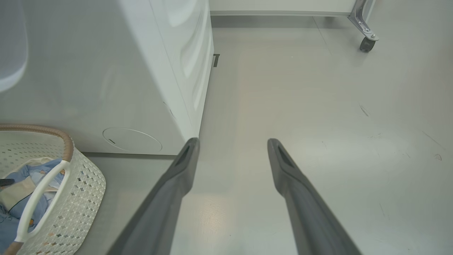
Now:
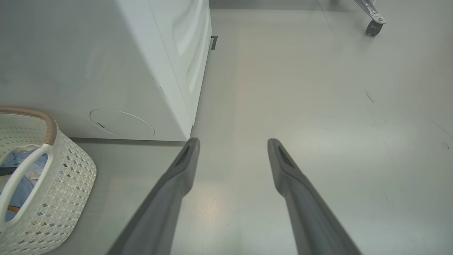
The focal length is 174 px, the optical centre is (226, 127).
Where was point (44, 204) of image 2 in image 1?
[60, 217]
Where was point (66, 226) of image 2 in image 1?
[77, 237]
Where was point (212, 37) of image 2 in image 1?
[214, 54]
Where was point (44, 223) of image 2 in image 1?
[59, 234]
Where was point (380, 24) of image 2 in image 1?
[373, 41]
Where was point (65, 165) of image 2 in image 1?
[79, 179]
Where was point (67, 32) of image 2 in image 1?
[91, 65]
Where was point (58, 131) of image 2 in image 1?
[74, 148]
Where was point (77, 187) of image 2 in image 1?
[89, 200]
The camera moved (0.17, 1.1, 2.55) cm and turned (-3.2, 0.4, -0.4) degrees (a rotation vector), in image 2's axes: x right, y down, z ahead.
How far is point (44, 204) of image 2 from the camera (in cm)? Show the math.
In image 1: (60, 217)
Lens distortion: too large to triangulate
Estimated depth ≈ 23.2 cm
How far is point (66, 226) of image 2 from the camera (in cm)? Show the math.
In image 1: (77, 237)
Lens distortion: too large to triangulate
Estimated depth ≈ 27.7 cm
